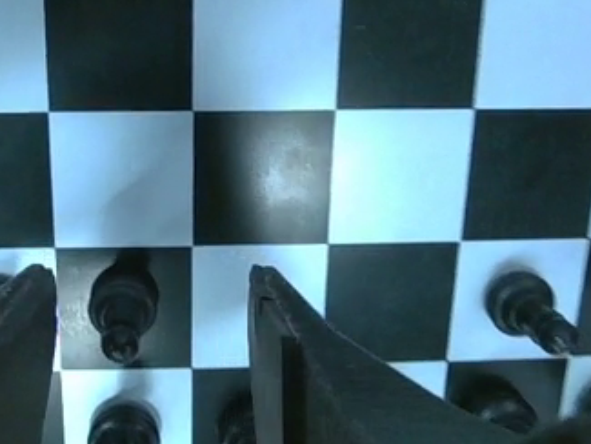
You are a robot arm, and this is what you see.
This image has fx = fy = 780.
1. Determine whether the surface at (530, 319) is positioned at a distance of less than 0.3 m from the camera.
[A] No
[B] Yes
[B] Yes
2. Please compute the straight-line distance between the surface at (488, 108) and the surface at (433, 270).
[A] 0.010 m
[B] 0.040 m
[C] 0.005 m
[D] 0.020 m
[B] 0.040 m
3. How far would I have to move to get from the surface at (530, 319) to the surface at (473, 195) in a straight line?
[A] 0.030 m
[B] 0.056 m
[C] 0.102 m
[A] 0.030 m
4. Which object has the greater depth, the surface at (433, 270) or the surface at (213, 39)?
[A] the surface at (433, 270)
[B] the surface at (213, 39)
[A] the surface at (433, 270)
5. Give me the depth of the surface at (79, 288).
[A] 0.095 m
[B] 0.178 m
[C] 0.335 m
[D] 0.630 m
[B] 0.178 m
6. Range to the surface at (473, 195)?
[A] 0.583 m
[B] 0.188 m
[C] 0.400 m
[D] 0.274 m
[B] 0.188 m
